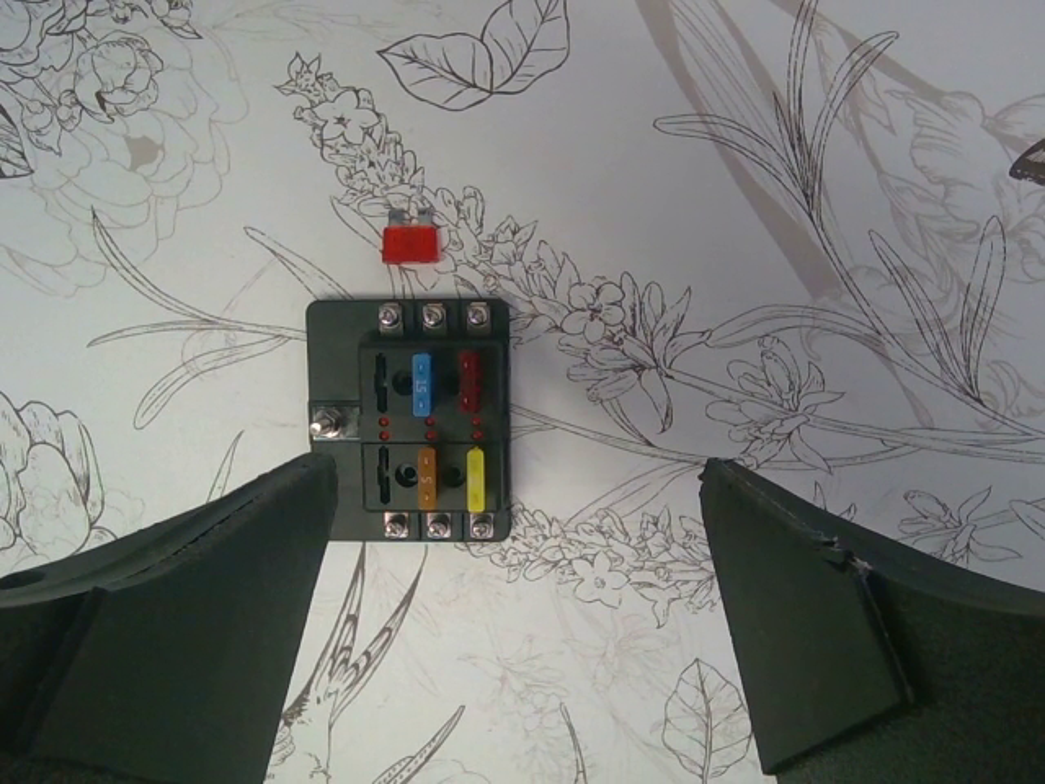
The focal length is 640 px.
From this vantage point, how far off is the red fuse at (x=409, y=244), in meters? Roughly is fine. about 0.22 meters
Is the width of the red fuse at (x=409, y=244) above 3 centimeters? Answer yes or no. no
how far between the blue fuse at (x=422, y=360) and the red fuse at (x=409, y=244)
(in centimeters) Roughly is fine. about 5 centimeters
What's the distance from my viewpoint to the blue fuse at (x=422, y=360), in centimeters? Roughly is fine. about 20 centimeters
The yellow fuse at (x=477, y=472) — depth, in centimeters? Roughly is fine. about 20 centimeters
